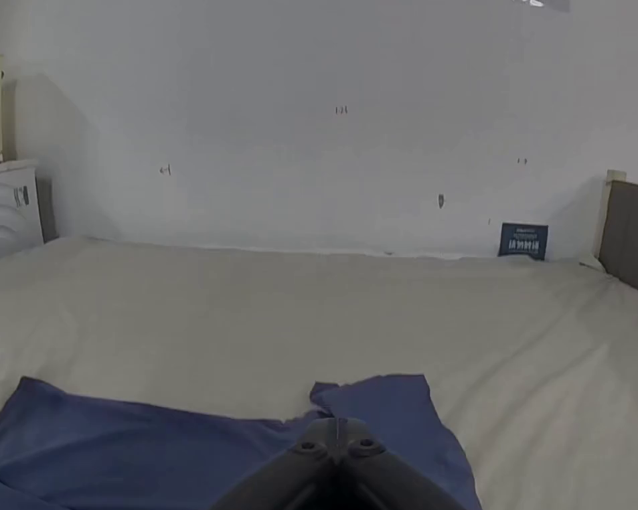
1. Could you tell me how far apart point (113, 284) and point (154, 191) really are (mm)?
576 millimeters.
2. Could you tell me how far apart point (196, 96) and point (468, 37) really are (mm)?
947 millimeters.
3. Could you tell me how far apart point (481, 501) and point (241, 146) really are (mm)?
1212 millimeters.
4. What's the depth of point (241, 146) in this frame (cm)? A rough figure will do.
126 centimeters.
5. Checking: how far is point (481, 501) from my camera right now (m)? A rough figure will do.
0.33 meters.
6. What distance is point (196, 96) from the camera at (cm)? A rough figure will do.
123 centimeters.
